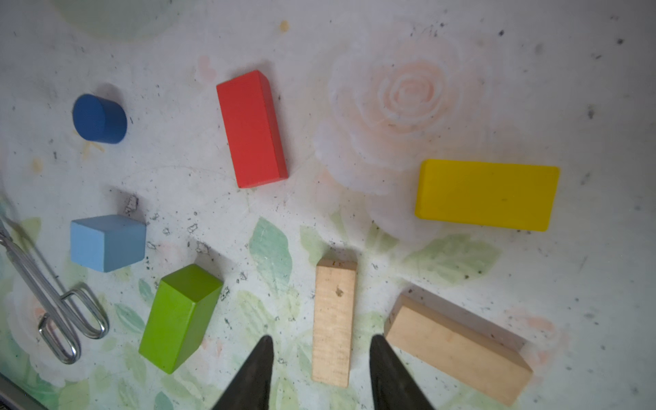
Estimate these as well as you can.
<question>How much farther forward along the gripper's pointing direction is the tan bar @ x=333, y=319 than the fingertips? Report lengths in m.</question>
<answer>0.041</answer>
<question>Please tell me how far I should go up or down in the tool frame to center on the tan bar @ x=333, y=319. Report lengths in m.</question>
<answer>down by 0.032</answer>
